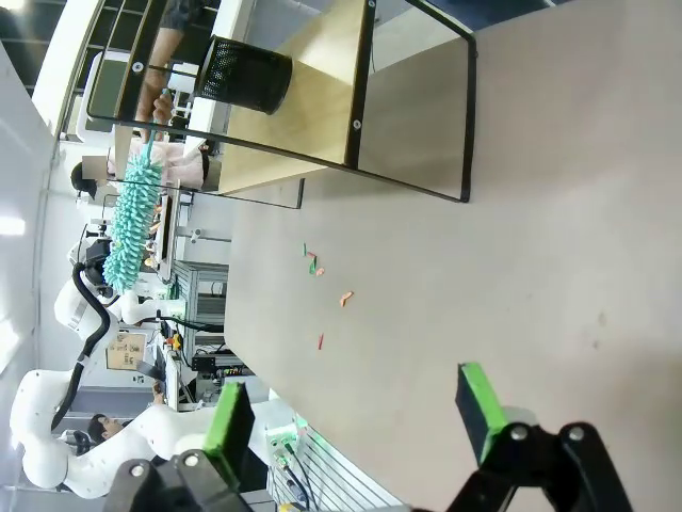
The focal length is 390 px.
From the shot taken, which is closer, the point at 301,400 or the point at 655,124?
the point at 655,124

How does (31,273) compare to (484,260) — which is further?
(31,273)

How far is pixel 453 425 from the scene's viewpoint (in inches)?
15.17

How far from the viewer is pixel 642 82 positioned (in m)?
0.229

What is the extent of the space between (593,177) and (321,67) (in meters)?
0.281

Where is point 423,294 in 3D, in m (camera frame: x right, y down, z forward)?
(0.097, 0.036, 0.444)

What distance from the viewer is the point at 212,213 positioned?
2720mm

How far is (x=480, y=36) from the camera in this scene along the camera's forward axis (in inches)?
15.07

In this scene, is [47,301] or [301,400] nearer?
[301,400]

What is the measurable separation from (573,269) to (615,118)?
0.457 ft

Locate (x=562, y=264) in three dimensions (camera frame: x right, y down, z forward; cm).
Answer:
(19.5, 0.0, 30.1)

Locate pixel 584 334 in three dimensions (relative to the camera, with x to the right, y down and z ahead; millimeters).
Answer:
(207, 60, 278)

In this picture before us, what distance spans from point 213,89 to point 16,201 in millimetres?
4751

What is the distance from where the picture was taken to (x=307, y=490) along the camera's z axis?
0.895m

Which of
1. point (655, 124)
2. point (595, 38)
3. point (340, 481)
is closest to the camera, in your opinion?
point (655, 124)

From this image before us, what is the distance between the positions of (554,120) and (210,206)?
8.779 ft

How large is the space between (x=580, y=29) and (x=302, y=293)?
59.5cm

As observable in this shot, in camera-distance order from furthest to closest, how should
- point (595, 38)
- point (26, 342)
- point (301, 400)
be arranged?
point (26, 342), point (301, 400), point (595, 38)

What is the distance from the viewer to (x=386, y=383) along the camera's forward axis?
486mm

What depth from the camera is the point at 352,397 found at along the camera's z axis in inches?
21.49

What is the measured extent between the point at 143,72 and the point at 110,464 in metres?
0.847

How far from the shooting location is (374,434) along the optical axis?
0.495m

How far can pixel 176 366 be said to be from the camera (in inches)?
90.23
